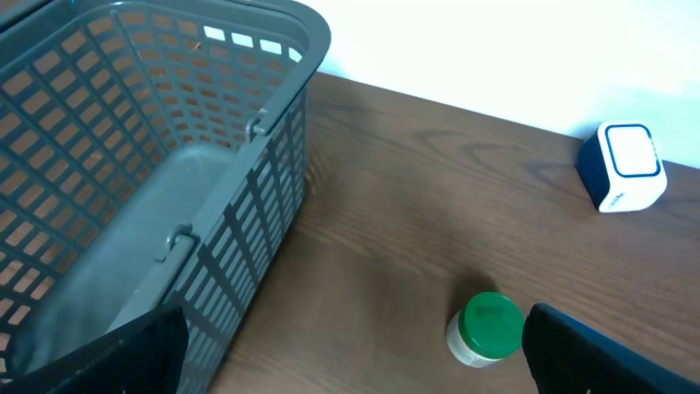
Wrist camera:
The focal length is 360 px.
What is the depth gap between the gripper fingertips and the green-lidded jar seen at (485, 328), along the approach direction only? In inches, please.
8.0 in

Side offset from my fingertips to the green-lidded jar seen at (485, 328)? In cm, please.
right 13.9 cm

